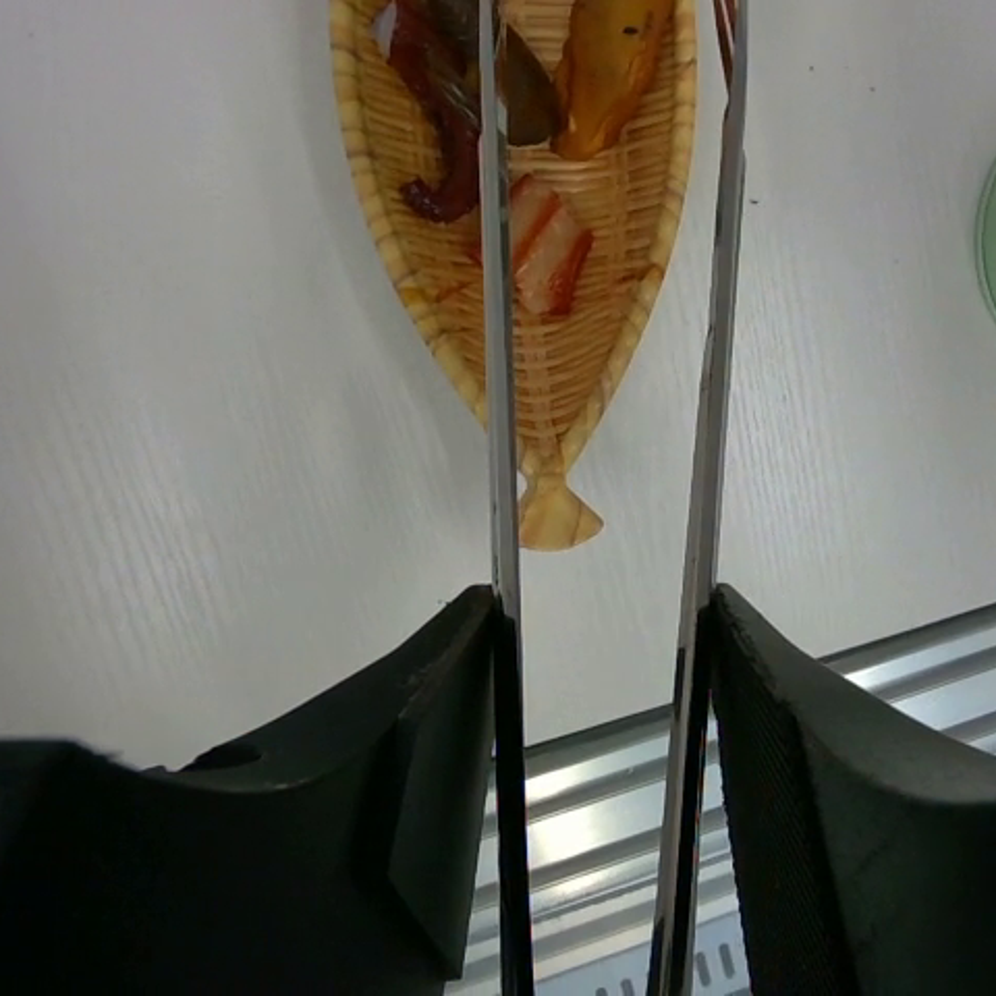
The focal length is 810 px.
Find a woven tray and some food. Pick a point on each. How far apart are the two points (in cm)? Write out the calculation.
Woven tray: at (627, 196), depth ≈ 26.0 cm
Food: at (609, 67), depth ≈ 24.3 cm
Offset across the image ≈ 3.4 cm
Depth offset = 26.0 − 24.3 = 1.7 cm
Distance = √(offset across the image² + depth offset²) = √(3.4² + 1.7²) = 3.8 cm
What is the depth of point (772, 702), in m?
0.092
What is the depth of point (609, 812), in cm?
32.5
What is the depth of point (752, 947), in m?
0.105
